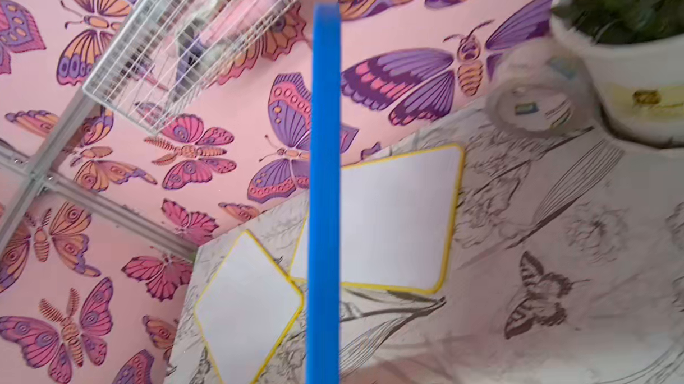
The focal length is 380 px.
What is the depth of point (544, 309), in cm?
37.8
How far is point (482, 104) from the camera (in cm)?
55.2
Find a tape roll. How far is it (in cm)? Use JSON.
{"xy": [552, 74], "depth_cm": 38.6}
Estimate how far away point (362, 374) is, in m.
0.490
